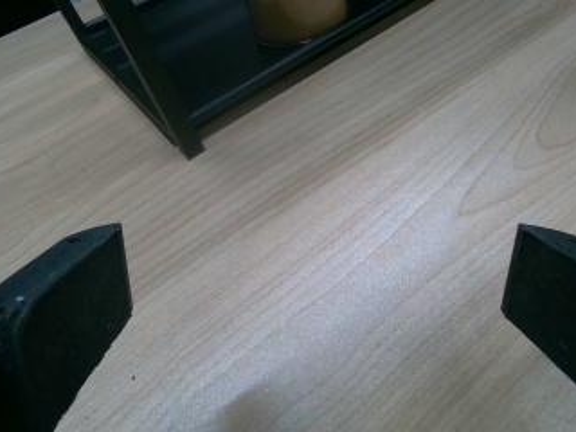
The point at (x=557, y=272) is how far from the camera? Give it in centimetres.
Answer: In this image, the depth of the point at (x=557, y=272) is roughly 7.0 cm.
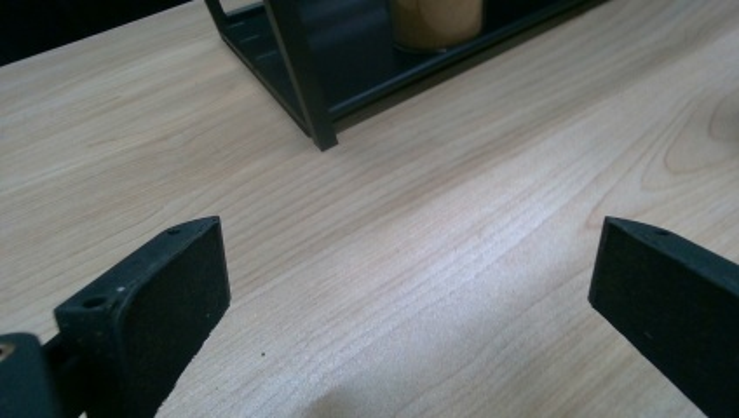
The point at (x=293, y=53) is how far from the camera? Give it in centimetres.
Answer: In this image, the depth of the point at (x=293, y=53) is roughly 14.4 cm.
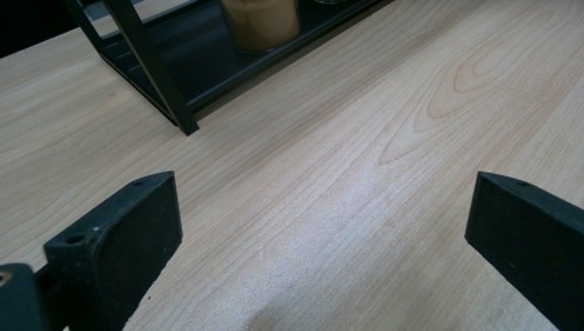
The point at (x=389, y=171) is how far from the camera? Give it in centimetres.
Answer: In this image, the depth of the point at (x=389, y=171) is roughly 13.7 cm.
